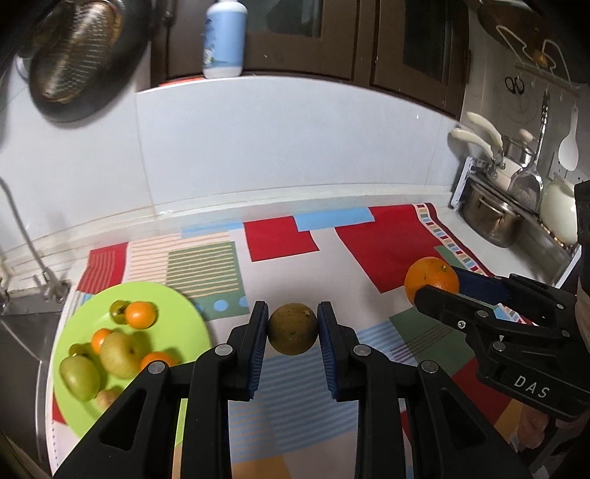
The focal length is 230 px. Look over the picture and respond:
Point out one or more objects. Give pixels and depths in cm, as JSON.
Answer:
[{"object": "patterned cloth", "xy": [280, 240], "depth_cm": 35.7}, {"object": "dull brown-green round fruit", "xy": [292, 329], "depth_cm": 10.4}, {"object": "lime-green plate", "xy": [176, 306], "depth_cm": 23.0}]

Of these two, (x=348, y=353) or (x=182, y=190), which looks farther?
(x=182, y=190)

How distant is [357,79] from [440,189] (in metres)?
0.371

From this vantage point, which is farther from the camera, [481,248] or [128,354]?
[481,248]

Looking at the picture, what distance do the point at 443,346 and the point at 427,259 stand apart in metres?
0.168

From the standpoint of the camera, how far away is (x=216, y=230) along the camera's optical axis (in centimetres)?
35.5

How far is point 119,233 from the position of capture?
0.303 metres

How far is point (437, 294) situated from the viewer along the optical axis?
0.115m

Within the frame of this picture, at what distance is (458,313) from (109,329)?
0.315 m

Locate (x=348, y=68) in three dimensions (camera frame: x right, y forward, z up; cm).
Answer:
(10.8, 32.3, 35.0)

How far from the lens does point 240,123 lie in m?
0.288

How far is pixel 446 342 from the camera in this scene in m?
0.225

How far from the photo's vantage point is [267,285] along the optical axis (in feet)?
0.950

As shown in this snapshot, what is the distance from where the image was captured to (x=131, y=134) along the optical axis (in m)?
0.234

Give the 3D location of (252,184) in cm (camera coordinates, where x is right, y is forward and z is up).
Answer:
(-6.7, 35.9, 11.0)

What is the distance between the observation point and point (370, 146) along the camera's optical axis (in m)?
0.377

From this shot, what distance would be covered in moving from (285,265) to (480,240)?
49.6 cm

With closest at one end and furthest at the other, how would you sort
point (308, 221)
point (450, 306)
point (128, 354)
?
point (450, 306) → point (128, 354) → point (308, 221)
